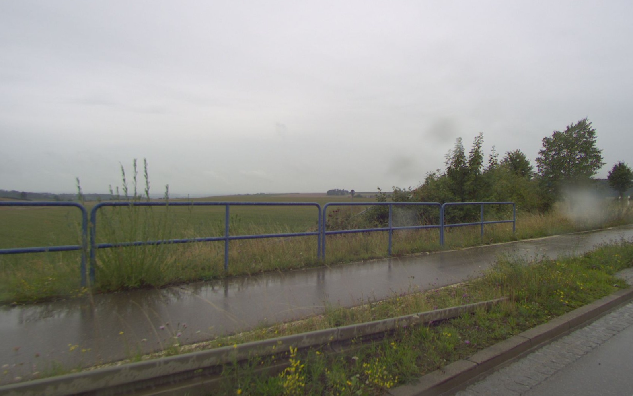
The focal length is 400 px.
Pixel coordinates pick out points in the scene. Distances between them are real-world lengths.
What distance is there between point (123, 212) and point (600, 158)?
30.0m

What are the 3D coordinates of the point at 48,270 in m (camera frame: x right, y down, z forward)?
(-3.64, 0.95, 5.52)

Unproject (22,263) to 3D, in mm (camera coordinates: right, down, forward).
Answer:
(-4198, 906, 5799)

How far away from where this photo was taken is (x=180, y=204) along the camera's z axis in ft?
20.5

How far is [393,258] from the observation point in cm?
901

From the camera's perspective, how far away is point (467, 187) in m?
15.2

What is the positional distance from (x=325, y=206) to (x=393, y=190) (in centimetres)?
1227

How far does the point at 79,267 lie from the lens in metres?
5.55

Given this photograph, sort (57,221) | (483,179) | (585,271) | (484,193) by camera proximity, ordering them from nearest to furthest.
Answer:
(57,221) < (585,271) < (483,179) < (484,193)

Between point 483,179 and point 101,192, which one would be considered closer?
point 101,192

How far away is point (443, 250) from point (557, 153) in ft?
72.2

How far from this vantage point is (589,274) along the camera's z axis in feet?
22.5

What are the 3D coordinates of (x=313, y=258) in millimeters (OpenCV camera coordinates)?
(-59, 1133, 7785)

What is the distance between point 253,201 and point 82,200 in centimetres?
258

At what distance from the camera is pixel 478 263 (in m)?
7.86

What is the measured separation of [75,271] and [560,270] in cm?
765

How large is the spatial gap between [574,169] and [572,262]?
69.9 feet

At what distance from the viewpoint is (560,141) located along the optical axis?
2656 centimetres

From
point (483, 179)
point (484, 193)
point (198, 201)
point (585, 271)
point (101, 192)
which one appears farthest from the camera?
point (484, 193)

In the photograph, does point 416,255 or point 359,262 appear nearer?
point 359,262

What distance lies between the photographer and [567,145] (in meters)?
26.4

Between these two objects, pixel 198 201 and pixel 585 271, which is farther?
pixel 585 271

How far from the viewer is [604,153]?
25.6 m
